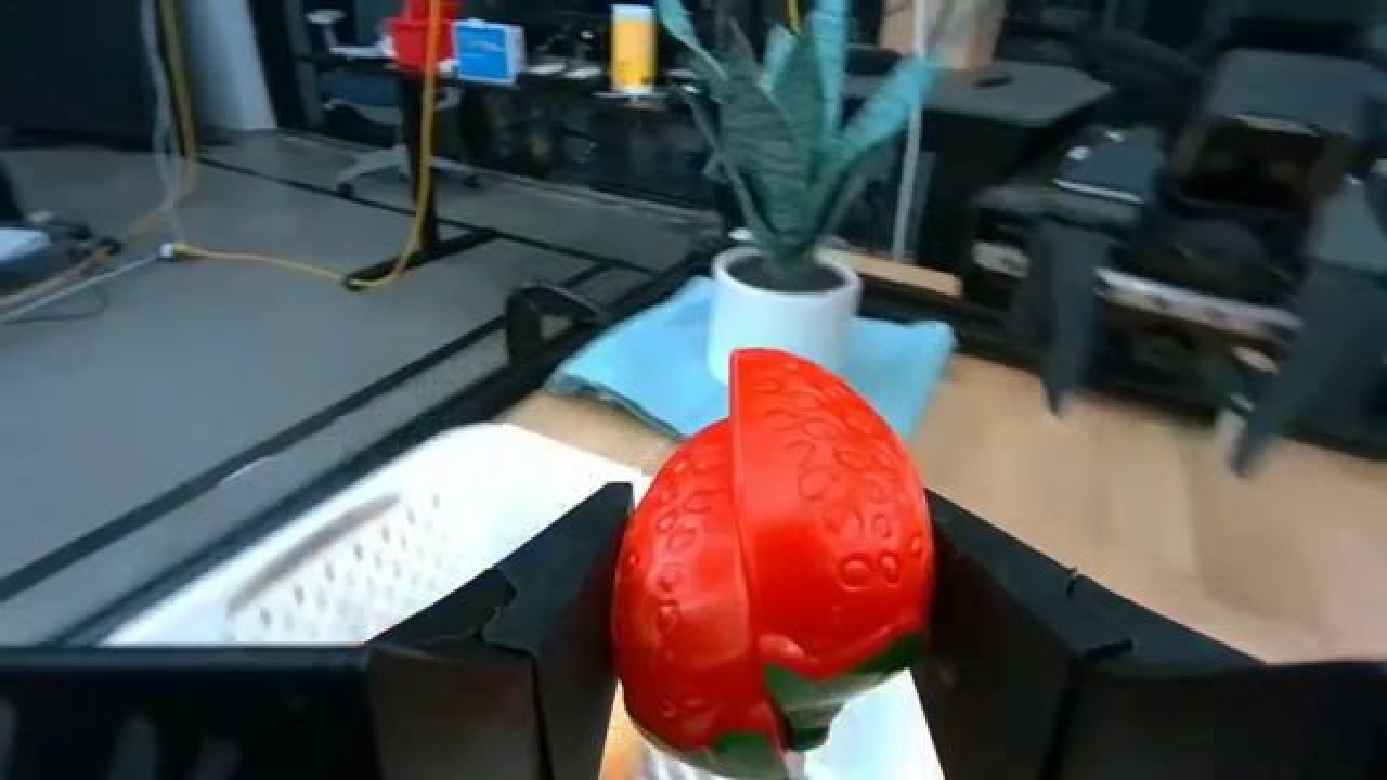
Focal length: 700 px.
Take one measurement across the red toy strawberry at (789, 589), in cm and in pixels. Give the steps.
Physical size: about 3.5 cm
Endpoints: (644, 497), (908, 664)
Size in the image = sqrt((908 - 644)^2 + (664 - 497)^2) = 312 px
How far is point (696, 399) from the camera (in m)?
0.444
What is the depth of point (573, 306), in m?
0.508
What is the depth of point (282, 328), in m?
2.234
